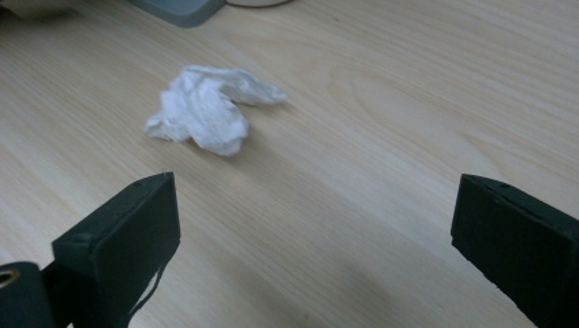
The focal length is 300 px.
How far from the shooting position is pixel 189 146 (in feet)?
0.511

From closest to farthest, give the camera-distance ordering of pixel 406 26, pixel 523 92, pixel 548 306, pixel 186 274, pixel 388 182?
pixel 548 306
pixel 186 274
pixel 388 182
pixel 523 92
pixel 406 26

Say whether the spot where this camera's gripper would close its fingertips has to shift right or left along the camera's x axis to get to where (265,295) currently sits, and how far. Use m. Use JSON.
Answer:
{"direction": "left", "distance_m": 0.019}

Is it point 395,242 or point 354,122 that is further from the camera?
point 354,122

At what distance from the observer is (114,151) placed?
154 millimetres

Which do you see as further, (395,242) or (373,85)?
(373,85)

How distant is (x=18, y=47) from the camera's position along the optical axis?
0.190 m

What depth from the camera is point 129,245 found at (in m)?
0.064

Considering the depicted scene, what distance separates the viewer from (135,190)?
7.3 centimetres

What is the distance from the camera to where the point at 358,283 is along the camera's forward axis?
4.92 inches

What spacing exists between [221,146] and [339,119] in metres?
0.068

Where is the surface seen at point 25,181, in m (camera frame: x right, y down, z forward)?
(-0.130, 0.009, 0.146)

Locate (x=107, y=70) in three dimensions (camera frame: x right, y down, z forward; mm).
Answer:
(-112, -57, 181)

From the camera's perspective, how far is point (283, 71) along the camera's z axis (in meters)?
0.181

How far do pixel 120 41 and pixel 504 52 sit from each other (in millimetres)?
250

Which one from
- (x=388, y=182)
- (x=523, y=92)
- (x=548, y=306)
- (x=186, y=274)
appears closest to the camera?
(x=548, y=306)

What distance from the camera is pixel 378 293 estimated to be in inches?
4.85

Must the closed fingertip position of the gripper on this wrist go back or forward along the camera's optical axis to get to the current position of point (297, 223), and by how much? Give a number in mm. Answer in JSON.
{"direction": "forward", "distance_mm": 25}

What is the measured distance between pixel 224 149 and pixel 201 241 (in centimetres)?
4.2

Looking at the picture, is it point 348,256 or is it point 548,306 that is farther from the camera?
point 348,256

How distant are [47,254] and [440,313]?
0.169 m

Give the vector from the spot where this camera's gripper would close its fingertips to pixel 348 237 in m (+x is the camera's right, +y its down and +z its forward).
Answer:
(0.018, 0.027, 0.022)

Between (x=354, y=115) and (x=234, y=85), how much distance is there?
0.067m

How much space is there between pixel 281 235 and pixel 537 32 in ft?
0.726

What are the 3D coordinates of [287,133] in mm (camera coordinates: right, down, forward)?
(-1, -16, 160)

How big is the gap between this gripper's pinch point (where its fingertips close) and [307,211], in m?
0.032

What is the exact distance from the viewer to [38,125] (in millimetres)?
161
